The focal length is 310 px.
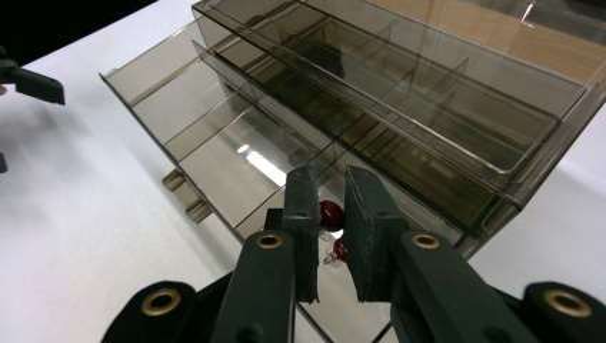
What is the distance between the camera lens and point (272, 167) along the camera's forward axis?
263 millimetres

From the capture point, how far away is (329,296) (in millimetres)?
199

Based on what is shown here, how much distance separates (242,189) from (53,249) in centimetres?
15.4

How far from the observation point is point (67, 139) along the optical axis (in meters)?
0.31

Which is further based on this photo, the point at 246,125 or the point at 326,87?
the point at 246,125

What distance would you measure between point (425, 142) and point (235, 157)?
0.605 ft

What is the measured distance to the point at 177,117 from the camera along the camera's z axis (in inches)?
10.07

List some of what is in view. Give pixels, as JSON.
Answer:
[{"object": "red earring", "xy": [329, 213]}]

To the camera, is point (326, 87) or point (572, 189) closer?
point (326, 87)

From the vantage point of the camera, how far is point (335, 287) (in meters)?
0.20

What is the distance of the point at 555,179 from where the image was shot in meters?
0.23

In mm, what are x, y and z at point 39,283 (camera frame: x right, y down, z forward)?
(-194, 83, 227)

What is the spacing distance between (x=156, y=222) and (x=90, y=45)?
0.32 meters

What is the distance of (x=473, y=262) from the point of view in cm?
20.0

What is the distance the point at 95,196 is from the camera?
268mm

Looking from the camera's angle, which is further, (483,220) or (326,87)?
(326,87)

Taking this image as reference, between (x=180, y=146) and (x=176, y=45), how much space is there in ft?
0.32

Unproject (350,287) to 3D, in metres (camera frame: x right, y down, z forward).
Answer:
(0.031, 0.075, 0.200)
